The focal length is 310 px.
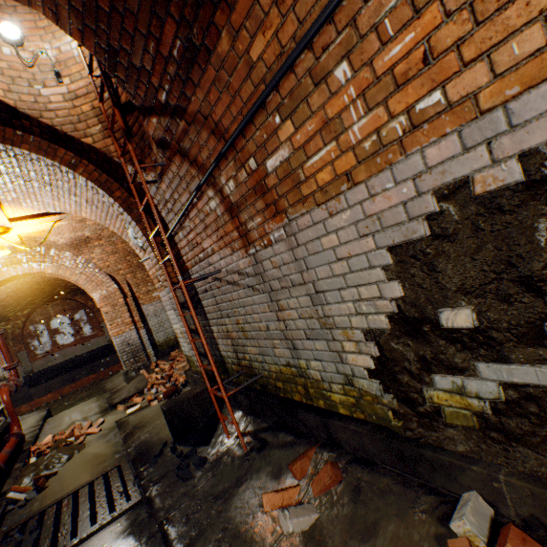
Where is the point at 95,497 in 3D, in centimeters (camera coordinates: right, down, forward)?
(-232, 291, 378)

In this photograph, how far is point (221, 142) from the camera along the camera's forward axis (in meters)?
2.48

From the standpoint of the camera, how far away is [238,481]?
283cm

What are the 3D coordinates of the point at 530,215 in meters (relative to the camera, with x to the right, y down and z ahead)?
(0.95, -0.21, 1.18)

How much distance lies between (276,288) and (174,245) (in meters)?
2.16

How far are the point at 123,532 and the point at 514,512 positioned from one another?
3.43 m

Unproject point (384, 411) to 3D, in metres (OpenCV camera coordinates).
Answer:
(0.74, 0.93, 2.04)

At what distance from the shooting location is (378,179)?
1.60 m

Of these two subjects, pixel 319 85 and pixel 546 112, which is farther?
pixel 319 85

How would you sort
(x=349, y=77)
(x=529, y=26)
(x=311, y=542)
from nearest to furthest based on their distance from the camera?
(x=529, y=26) < (x=349, y=77) < (x=311, y=542)

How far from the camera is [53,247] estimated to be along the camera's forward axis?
8424 mm

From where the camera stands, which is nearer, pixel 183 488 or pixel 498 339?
pixel 498 339

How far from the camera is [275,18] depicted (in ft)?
5.48

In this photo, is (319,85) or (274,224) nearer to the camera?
(319,85)

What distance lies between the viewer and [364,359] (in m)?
2.05

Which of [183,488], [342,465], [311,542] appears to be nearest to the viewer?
[311,542]

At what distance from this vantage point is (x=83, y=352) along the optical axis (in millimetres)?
20901

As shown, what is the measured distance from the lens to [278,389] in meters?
3.19

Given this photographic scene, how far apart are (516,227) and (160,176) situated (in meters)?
3.30

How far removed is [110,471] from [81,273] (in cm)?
640

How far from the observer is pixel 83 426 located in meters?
7.02

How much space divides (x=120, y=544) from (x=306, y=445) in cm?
212

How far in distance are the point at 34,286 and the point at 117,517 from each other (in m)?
14.3
